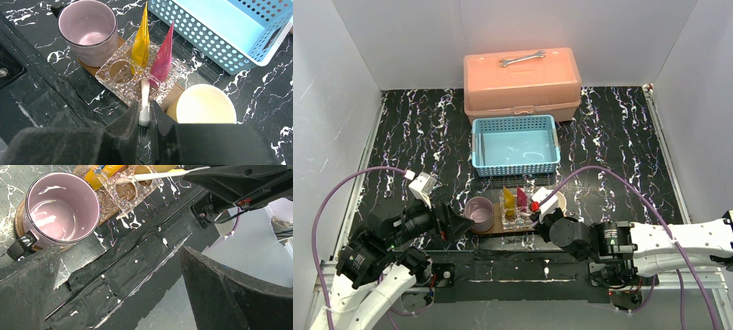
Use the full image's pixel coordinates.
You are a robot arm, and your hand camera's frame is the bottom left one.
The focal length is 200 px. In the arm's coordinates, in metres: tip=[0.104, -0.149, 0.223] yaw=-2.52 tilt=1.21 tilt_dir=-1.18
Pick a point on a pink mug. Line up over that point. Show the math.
Pink mug: at (60, 212)
Going straight down, the gripper lands at: (52, 267)
Offset right in the image ≈ -0.003 m
Offset up in the image ≈ 0.080 m
Image right, in the arm's axes = (cos(yaw), sin(yaw)) = (cos(-2.52), sin(-2.52)) = (-0.813, -0.582)
Image up, in the arm's axes = (-sin(yaw), cos(yaw)) = (0.582, -0.813)
Move = offset right * image right + offset up * image up = -0.003 * (-0.813, -0.582) + 0.080 * (0.582, -0.813) = (0.049, -0.063) m
Goal = tip + move = (0.104, -0.149) + (0.049, -0.063) = (0.153, -0.212) m
Length of the move = sqrt(0.049^2 + (-0.063)^2) = 0.080 m
Lined up to begin with (within 0.02 m)? 0.080 >= 0.02, so no
